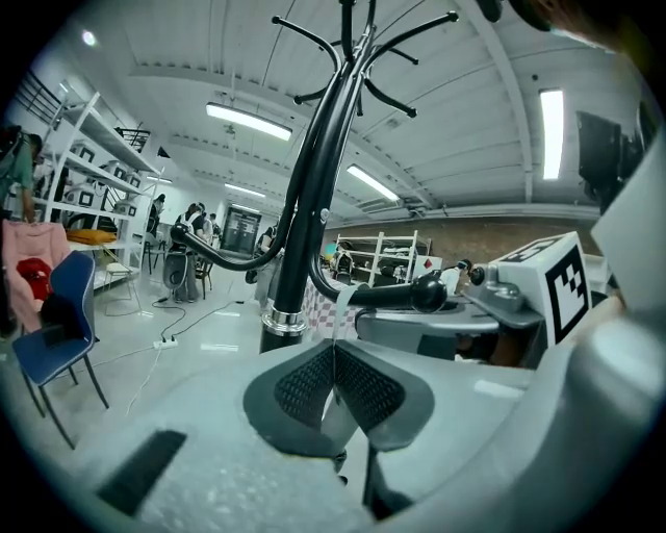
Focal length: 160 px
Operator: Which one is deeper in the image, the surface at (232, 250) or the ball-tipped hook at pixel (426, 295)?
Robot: surface at (232, 250)
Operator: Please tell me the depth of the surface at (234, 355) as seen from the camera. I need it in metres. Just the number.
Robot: 1.28
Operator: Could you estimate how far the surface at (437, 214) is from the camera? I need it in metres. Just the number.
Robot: 3.03
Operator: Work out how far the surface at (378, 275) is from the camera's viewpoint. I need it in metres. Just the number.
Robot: 3.89
